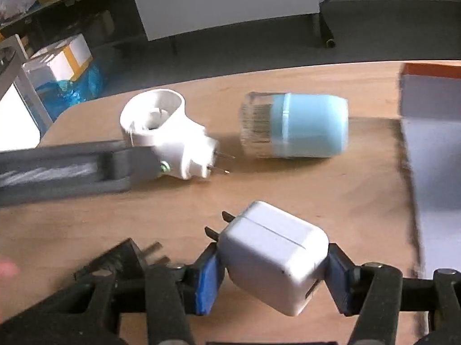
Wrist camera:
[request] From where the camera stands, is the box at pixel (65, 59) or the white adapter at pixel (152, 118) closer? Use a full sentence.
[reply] Between the box at pixel (65, 59) and the white adapter at pixel (152, 118), the one more in the foreground is the white adapter.
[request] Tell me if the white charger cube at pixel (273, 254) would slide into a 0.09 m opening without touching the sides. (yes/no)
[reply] Yes
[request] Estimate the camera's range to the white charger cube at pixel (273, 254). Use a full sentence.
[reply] The estimated depth of the white charger cube at pixel (273, 254) from the camera is 11.0 cm.
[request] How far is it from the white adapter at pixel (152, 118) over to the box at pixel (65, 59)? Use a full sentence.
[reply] Going straight from the white adapter at pixel (152, 118) to the box at pixel (65, 59) covers 105.6 cm.
